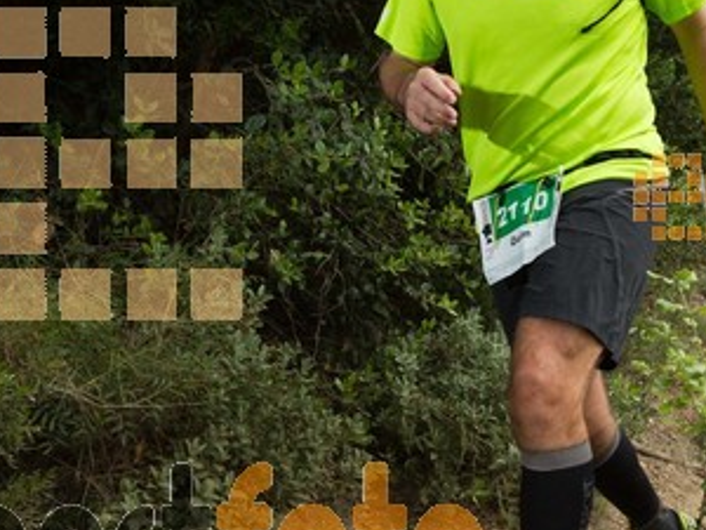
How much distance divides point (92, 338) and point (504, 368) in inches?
64.2

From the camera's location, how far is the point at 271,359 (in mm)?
4759

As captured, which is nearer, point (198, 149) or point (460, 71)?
point (460, 71)

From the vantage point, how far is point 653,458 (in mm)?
6004

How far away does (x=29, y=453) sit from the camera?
4.19 metres

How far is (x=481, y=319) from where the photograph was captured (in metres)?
5.41

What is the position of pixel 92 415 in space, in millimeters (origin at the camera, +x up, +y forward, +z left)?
(-476, 4146, 813)

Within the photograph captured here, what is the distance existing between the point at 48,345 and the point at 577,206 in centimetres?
207

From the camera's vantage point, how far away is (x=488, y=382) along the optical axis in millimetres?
4979

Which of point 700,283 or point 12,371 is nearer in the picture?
point 12,371

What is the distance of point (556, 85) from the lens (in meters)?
3.16

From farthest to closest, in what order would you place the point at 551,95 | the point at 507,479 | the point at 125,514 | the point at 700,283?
1. the point at 700,283
2. the point at 507,479
3. the point at 125,514
4. the point at 551,95

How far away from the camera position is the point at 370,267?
516 centimetres

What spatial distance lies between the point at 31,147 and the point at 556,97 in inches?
104

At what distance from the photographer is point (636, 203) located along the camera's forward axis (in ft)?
10.3

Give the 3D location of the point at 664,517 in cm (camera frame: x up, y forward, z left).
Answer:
(-76, 374, -94)

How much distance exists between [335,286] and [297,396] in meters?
0.85

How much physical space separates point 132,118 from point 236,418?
4.46ft

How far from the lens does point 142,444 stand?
422 cm

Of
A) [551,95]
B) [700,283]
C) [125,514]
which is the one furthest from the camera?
[700,283]

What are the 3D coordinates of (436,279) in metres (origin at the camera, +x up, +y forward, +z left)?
(-0.06, 5.35, -0.36)

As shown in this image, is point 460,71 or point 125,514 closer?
point 460,71

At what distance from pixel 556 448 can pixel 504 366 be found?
6.47 feet
